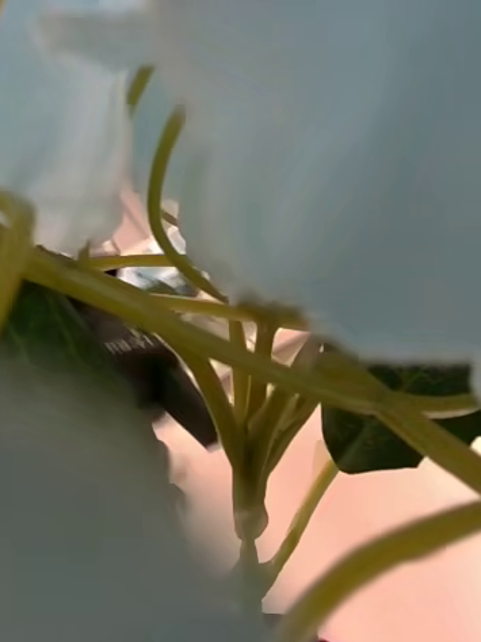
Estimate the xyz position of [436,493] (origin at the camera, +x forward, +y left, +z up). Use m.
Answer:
(0.402, -0.153, -0.134)

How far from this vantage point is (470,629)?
12.61 inches

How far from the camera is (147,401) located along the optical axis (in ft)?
1.09

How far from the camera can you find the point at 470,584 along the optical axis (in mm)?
340

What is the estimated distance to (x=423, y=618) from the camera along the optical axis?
1.112 ft

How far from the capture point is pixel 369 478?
17.47 inches

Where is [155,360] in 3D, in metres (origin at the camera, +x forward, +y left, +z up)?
(0.339, 0.054, -0.026)

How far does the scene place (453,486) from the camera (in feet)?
1.31

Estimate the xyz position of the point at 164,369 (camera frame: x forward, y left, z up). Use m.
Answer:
(0.340, 0.048, -0.031)

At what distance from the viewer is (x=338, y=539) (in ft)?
1.36

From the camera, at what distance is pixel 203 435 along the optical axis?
1.065 feet

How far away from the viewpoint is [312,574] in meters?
0.40
